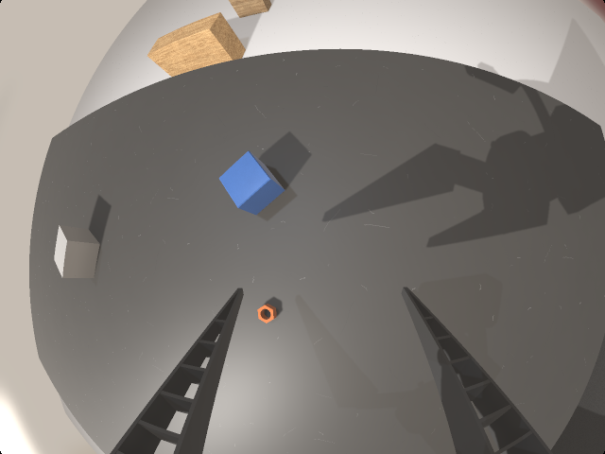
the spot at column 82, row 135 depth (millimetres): 331
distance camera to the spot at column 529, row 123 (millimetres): 133
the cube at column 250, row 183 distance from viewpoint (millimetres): 158
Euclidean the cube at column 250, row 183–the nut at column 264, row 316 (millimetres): 102
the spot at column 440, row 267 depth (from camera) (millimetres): 148
